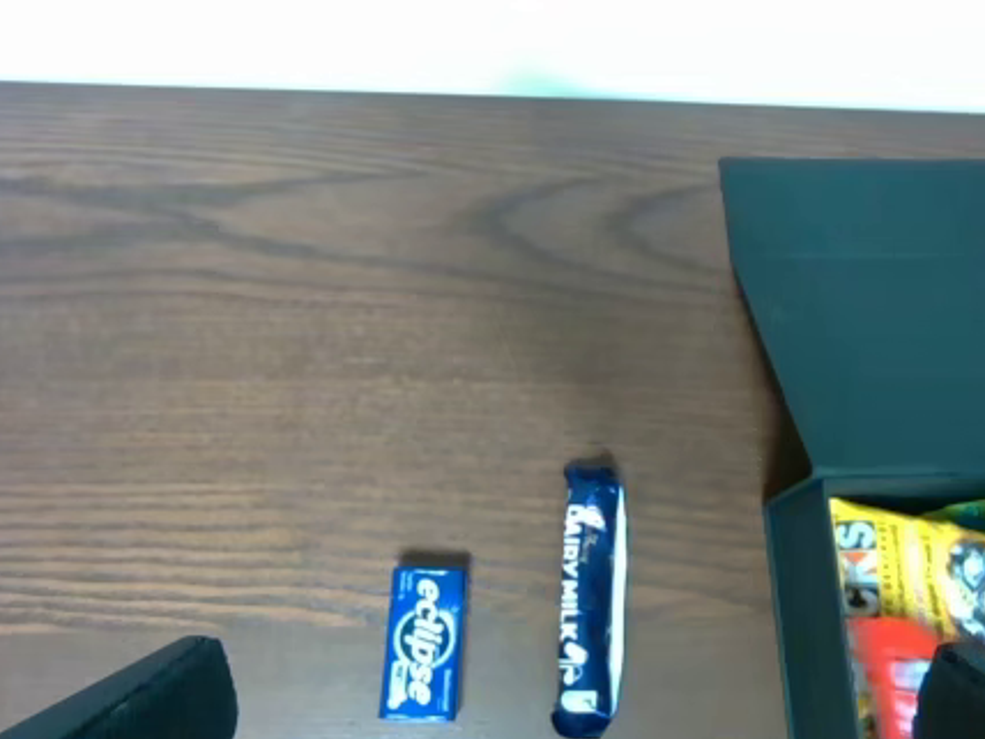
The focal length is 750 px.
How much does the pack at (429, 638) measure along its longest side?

about 7.6 centimeters

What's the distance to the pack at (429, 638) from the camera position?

about 39.0 centimeters

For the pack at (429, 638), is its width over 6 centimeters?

nope

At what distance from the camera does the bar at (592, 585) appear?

about 40.3 centimeters

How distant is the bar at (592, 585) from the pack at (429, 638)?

about 9.0 centimeters

